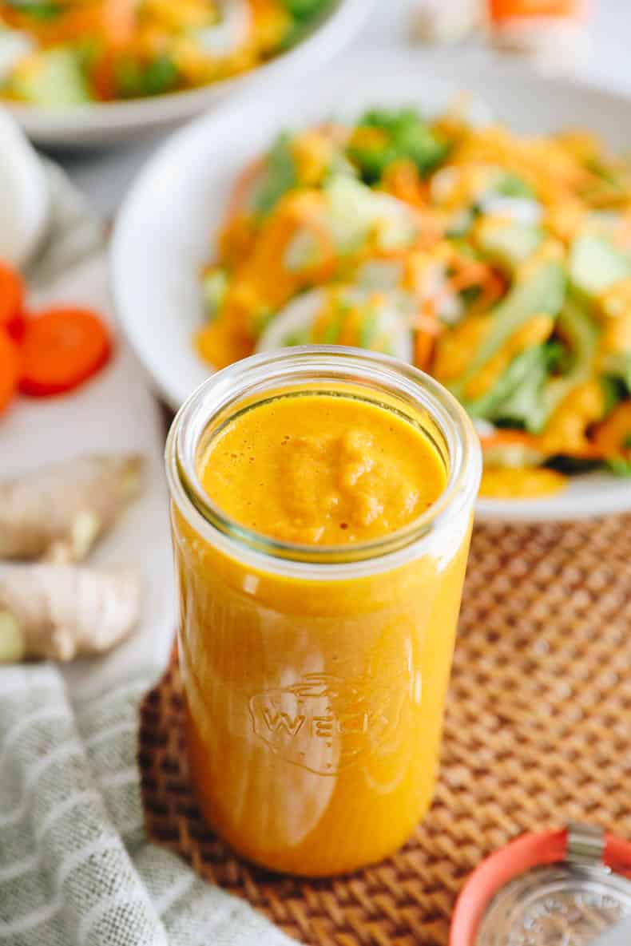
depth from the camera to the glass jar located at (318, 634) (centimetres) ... 37
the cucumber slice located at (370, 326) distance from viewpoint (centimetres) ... 50
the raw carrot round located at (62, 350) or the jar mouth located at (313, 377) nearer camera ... jar mouth
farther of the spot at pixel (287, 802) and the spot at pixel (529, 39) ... spot at pixel (529, 39)
